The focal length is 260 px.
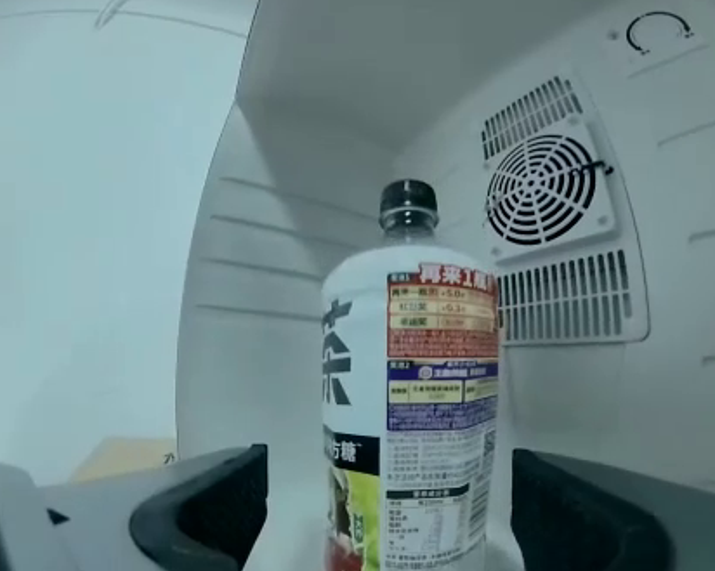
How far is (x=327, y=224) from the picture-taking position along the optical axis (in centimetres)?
27.2

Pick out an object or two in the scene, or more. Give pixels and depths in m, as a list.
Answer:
- bottle [412,448]: 0.079 m

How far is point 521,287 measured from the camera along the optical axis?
0.160 metres

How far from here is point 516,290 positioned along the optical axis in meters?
0.163

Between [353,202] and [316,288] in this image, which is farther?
[353,202]

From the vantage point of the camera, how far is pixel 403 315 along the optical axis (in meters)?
0.088

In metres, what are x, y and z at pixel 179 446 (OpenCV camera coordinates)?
(-0.148, 0.125, 0.168)

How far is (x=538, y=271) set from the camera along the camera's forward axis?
149mm

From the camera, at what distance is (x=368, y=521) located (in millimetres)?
76

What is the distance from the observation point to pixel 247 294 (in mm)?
224

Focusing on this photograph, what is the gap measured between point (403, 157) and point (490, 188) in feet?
0.517

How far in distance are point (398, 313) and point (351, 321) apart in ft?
0.060

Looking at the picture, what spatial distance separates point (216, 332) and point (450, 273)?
19.6 centimetres

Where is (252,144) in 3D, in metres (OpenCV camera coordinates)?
(-0.108, -0.145, 0.250)

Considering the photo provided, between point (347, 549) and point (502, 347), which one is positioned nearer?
point (347, 549)

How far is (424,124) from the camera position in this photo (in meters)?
0.268

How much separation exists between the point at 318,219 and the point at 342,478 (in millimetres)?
233

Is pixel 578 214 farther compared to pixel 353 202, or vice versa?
pixel 353 202
